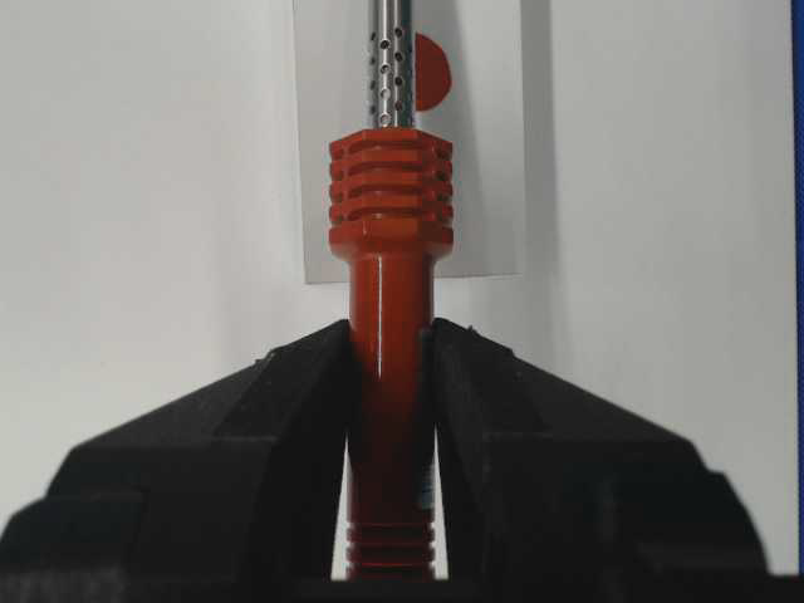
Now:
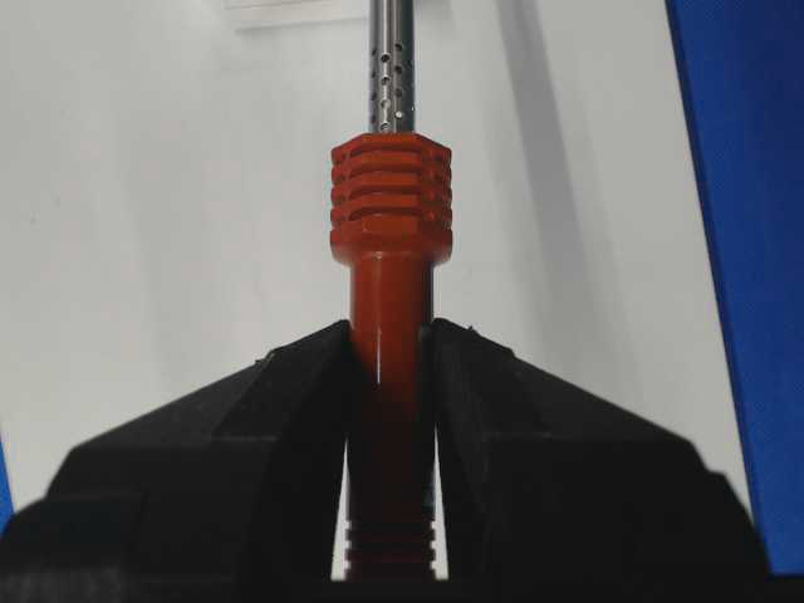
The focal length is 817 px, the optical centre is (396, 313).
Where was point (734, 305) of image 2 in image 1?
out of view
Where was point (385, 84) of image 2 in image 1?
moved
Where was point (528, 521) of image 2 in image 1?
on the gripper
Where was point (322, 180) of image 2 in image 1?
hidden
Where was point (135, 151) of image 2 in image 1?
hidden
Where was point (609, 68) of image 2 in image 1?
[726, 342]
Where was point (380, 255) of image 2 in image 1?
moved
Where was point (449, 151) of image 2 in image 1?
moved
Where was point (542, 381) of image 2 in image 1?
on the gripper
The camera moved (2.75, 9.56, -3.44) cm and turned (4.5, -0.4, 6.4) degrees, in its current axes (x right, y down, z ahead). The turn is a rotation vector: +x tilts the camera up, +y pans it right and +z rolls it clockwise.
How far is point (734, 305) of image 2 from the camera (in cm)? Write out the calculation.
Match in image 1: out of view, so can't triangulate
Depth by eye ≈ 27.3 cm
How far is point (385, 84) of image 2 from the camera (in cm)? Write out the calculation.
Match in image 1: it moved, so can't triangulate
Depth by eye ≈ 16.0 cm
